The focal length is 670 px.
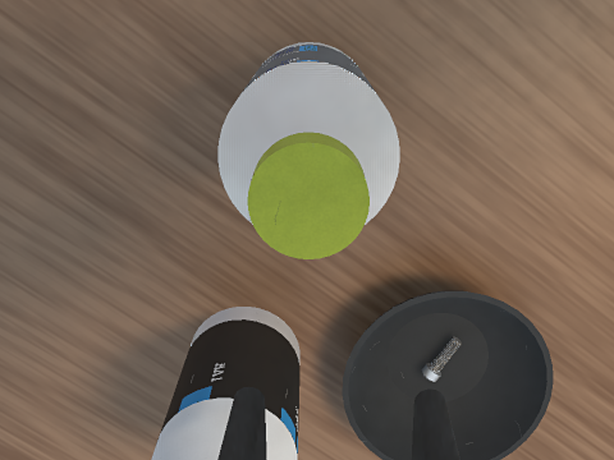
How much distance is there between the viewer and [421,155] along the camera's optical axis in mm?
320

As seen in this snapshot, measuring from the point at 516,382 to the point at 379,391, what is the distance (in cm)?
7.0

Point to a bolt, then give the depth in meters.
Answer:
(440, 360), 0.344 meters

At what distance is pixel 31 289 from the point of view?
344 mm

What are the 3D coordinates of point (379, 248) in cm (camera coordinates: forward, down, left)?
(33.6, 0.9, -3.6)

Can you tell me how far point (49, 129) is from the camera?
0.317m

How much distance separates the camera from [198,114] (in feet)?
1.031

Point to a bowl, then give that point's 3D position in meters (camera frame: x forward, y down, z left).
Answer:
(472, 381), at (0.356, 0.080, -0.088)

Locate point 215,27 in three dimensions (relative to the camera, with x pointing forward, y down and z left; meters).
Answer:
(0.301, -0.091, 0.041)

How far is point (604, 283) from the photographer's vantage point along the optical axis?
0.342 meters

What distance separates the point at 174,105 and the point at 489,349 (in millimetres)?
200

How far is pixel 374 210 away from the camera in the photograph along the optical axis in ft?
0.685

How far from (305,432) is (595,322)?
0.542ft

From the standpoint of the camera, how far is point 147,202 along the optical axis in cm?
32.9

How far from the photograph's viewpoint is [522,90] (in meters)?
0.310

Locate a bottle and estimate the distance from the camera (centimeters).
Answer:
[308, 169], 16.3 centimeters
